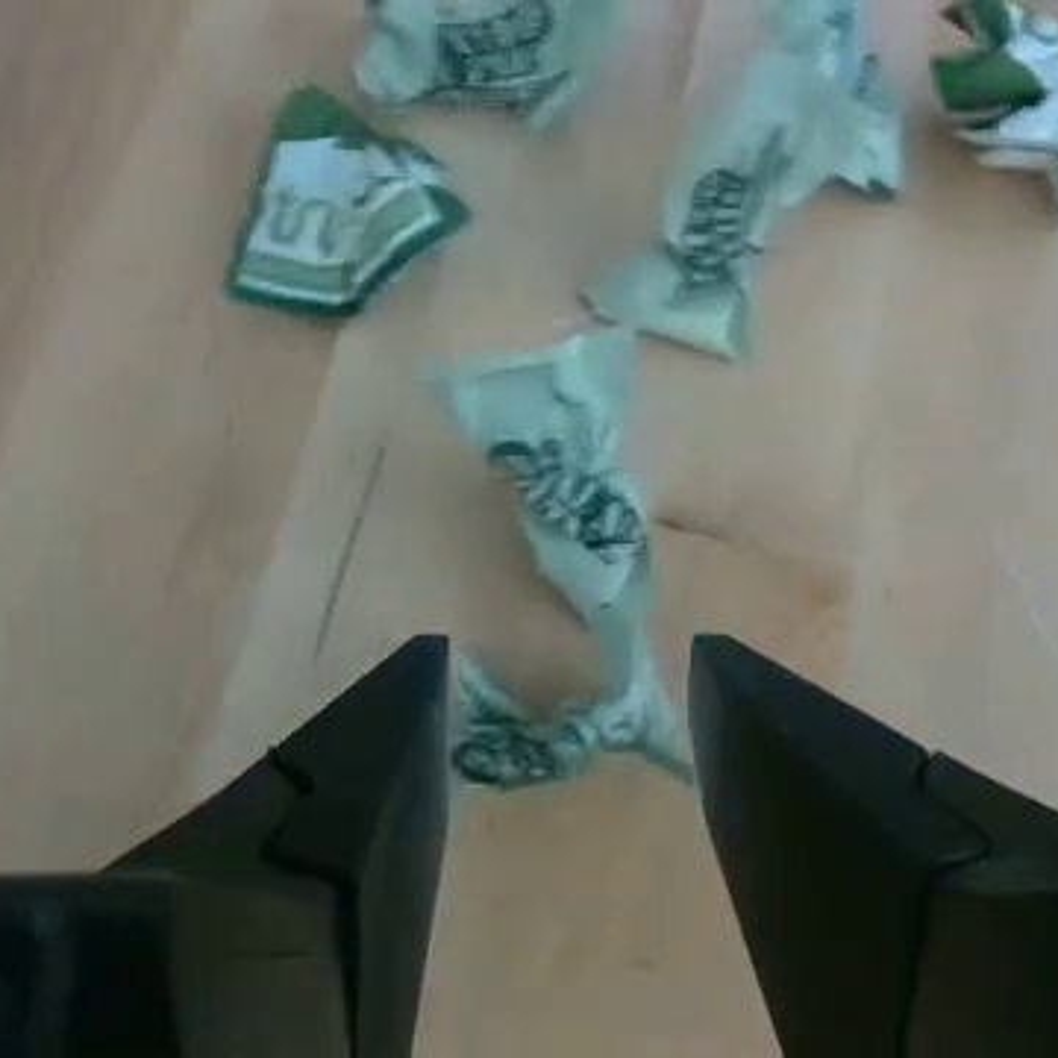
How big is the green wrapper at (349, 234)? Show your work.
Real size ≈ 2.9 cm
Edges: (324, 316), (381, 136)
Apparent size = √((381 − 324)² + (316 − 136)²) = 189 px
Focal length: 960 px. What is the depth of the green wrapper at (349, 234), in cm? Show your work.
Distance from the camera = focal length × real size / apparent size = 960 × 2.9 / 189 = 14.7 cm
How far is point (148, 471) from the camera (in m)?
0.14
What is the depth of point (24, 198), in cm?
15.4
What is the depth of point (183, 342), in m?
0.15
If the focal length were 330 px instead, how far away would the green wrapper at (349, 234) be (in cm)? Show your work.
Distance from the camera = focal length × real size / apparent size = 330 × 2.9 / 189 = 5.1 cm
